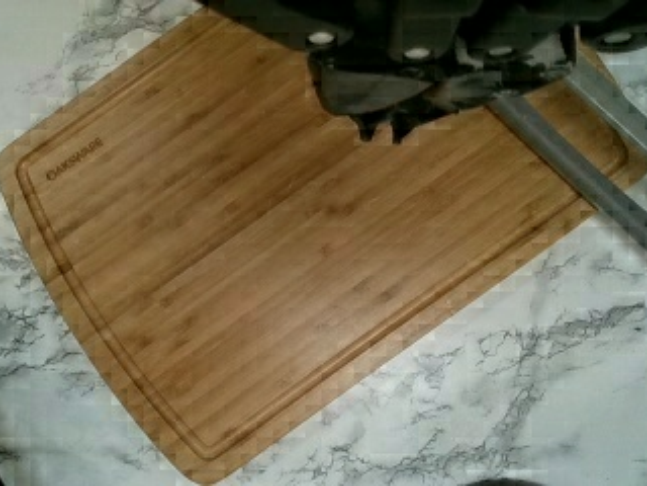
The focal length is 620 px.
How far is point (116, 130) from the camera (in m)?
0.469
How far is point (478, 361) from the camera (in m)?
0.447
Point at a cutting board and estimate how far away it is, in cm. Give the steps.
Position in the image: (292, 252)
Edges: (163, 35), (391, 355)
Apparent size = √((391 - 163)² + (355 - 35)²) = 393 px
Physical size ≈ 29.3 cm
Depth = focal length · physical size / apparent size = 620 · 29.3 / 393 = 46.2 cm
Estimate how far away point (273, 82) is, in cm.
46.3
